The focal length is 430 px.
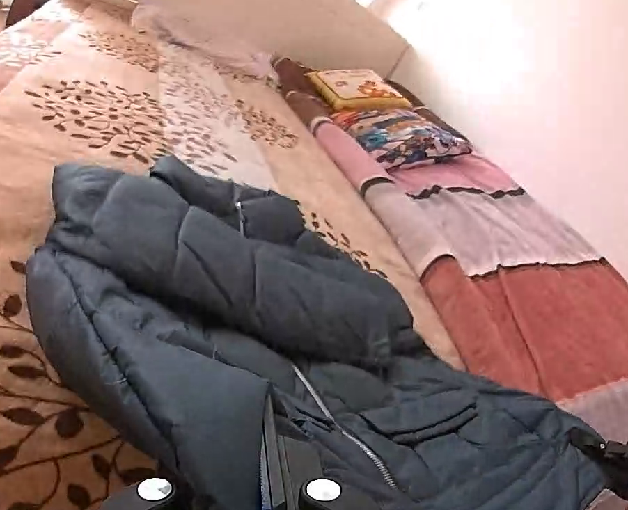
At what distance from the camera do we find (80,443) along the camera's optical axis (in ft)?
0.805

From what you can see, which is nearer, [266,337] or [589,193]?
[266,337]

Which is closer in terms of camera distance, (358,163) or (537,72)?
(358,163)

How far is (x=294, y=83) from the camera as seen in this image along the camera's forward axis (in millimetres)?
1769

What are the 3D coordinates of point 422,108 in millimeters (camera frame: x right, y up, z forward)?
(506, 662, 1815)

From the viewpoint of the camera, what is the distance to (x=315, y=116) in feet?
4.830

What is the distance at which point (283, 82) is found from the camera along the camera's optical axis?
1768mm

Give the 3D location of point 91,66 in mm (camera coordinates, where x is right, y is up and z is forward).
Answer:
(-496, 465, 838)

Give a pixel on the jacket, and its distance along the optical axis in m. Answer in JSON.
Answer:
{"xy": [216, 305], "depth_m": 0.378}

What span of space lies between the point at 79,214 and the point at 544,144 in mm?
1560

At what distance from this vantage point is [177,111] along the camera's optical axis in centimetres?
87.9

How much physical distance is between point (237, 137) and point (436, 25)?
5.624 ft

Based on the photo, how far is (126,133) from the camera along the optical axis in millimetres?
653

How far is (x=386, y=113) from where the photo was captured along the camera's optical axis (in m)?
1.490

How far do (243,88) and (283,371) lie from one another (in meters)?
1.286

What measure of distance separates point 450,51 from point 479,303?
1.616 m

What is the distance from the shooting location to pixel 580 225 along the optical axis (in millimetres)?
1212

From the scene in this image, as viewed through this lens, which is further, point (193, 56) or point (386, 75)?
point (386, 75)
